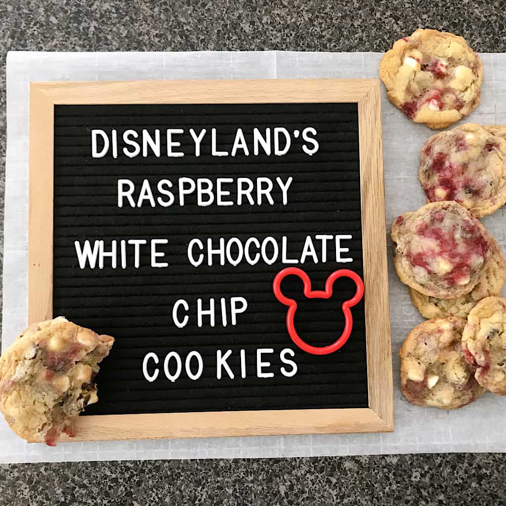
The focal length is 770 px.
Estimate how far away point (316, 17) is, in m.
0.589
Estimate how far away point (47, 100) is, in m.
0.555
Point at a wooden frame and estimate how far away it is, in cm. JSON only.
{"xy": [370, 249], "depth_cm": 55.3}
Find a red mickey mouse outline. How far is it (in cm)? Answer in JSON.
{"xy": [317, 295], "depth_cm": 54.0}
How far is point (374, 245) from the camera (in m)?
0.553
